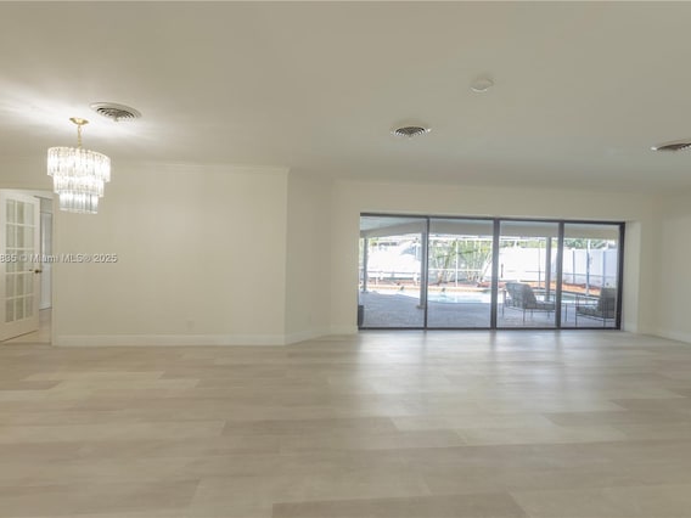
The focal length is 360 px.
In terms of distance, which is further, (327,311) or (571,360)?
(327,311)

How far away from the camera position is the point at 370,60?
216 cm

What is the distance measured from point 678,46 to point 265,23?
2.24m

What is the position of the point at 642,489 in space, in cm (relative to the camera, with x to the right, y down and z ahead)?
(165, 128, 197)

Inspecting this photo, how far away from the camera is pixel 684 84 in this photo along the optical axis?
7.77ft

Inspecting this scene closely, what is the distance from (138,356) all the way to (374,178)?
12.8ft

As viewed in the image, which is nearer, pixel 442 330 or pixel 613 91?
pixel 613 91

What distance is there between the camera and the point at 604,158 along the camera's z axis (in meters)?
4.12

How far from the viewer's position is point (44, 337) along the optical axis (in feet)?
17.3

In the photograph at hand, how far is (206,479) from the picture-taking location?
203 cm

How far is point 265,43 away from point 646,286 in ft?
24.4

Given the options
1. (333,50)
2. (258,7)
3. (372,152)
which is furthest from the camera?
(372,152)

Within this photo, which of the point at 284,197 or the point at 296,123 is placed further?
the point at 284,197

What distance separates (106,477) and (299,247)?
3.58m

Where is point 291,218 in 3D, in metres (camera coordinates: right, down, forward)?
(-0.77, -0.58, 5.13)

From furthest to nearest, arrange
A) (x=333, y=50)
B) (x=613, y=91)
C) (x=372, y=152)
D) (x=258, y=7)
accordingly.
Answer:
(x=372, y=152), (x=613, y=91), (x=333, y=50), (x=258, y=7)

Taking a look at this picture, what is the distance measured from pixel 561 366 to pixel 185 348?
471cm

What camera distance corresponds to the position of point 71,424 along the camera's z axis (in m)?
2.64

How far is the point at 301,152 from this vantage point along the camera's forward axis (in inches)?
163

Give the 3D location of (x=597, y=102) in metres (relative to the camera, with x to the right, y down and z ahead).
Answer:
(1.88, -1.17, 2.66)

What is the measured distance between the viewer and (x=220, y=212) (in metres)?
4.96

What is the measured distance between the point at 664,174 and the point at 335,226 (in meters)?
4.62

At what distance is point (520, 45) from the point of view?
1.97 m
